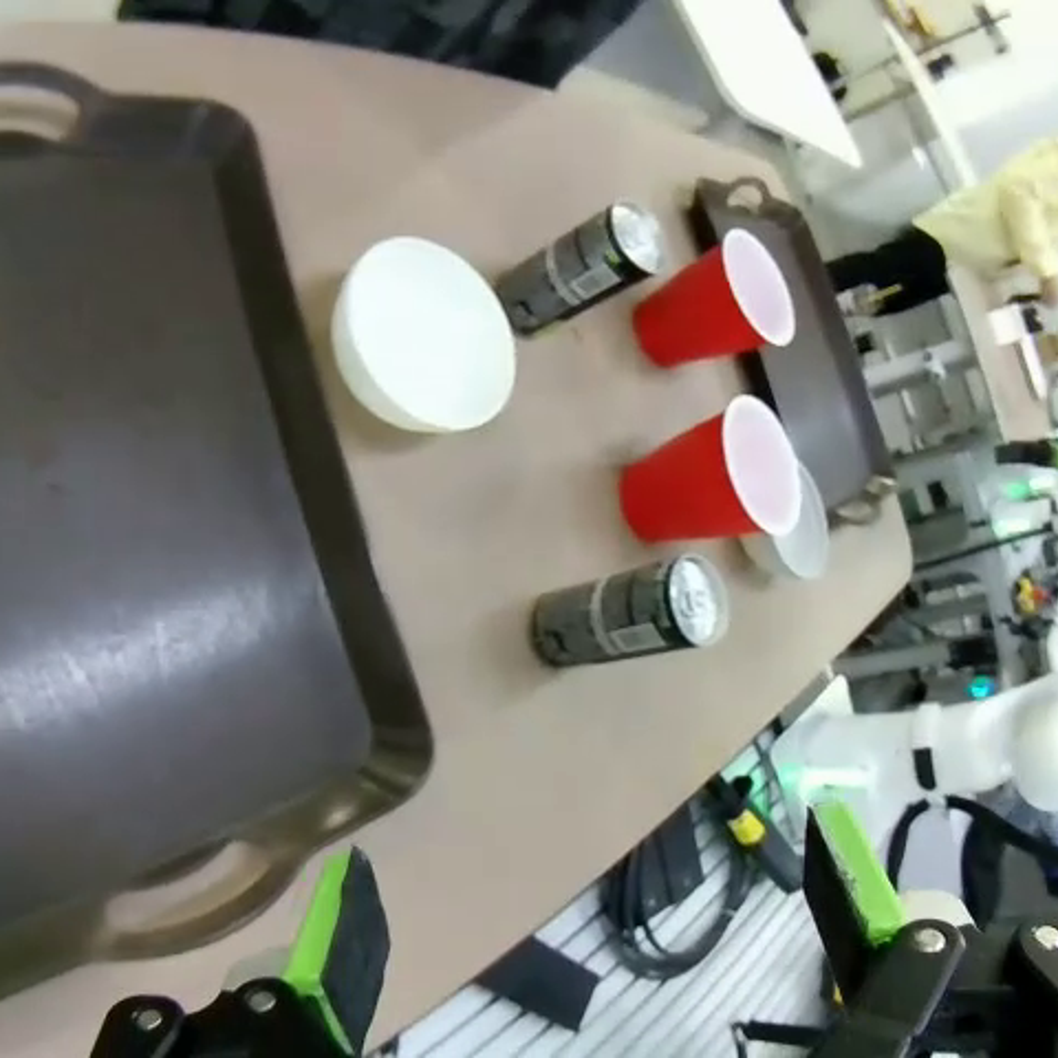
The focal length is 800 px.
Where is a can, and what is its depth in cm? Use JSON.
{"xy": [609, 252], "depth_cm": 46.3}
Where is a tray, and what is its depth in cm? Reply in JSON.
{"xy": [135, 688], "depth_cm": 31.1}
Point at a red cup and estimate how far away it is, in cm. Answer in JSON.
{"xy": [726, 303], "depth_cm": 58.1}
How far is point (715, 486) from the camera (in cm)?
51.7
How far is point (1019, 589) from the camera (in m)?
2.095
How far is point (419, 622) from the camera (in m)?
0.435
